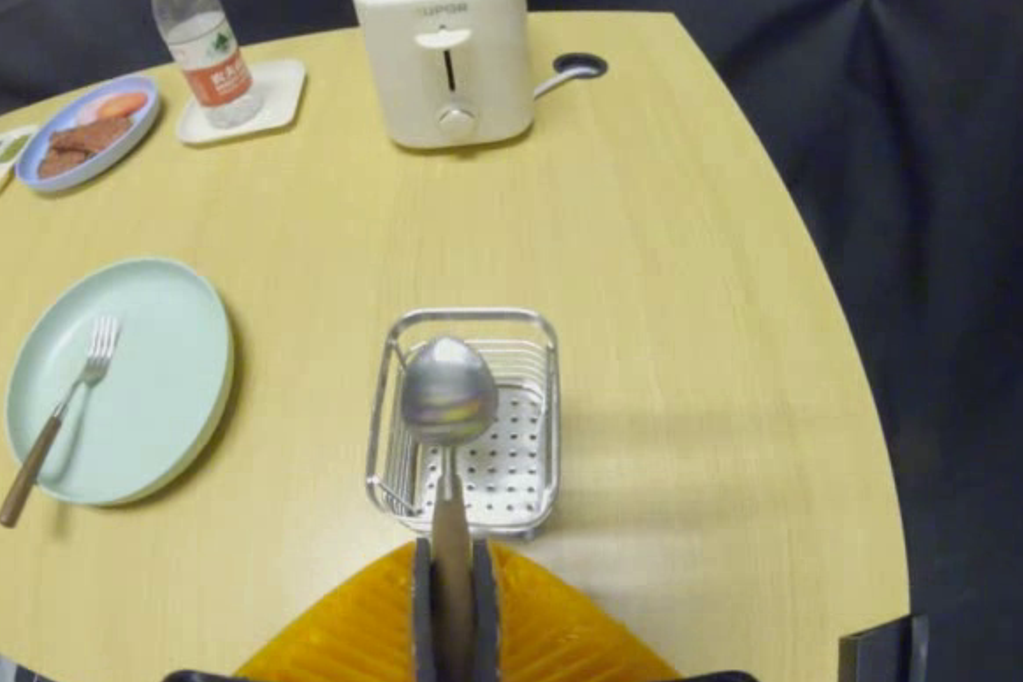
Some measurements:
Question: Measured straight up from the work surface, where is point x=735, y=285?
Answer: approximately 0.0 in

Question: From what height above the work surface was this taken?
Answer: approximately 12.1 in

